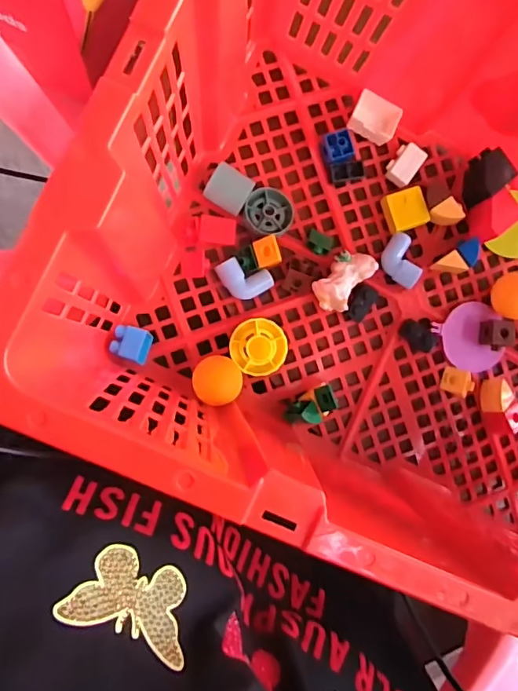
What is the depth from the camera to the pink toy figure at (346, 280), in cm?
39.0
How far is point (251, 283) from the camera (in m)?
0.382
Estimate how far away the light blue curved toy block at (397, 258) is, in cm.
40.6
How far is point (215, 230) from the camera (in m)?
0.378
